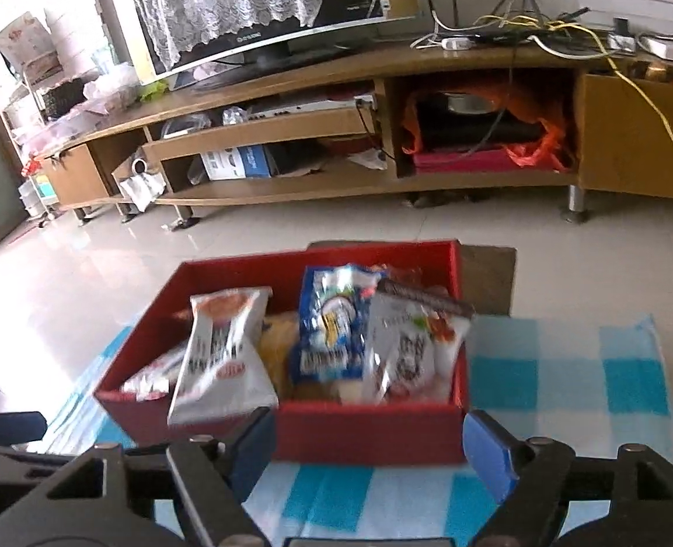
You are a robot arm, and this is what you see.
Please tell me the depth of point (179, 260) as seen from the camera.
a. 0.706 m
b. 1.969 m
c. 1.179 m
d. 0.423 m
c
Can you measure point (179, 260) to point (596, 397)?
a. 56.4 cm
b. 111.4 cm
b
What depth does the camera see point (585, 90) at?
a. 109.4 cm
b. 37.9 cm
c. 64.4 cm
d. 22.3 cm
c
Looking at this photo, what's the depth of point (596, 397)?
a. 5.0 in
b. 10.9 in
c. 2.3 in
b
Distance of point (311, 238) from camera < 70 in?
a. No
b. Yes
b
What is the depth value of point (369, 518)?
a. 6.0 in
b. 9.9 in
b
